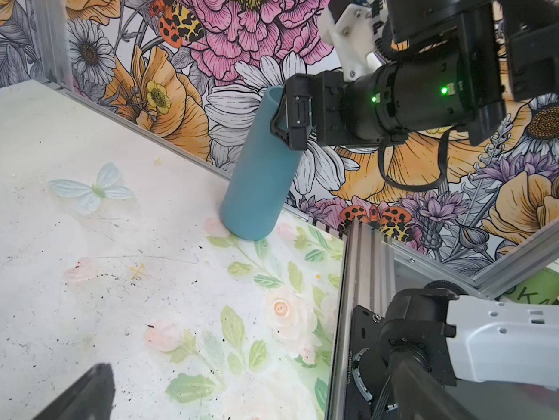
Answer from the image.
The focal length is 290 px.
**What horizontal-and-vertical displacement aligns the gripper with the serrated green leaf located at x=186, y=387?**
The move is 7.2 cm to the left and 21.2 cm down.

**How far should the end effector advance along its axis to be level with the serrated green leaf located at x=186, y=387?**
Something like 14.4 cm.

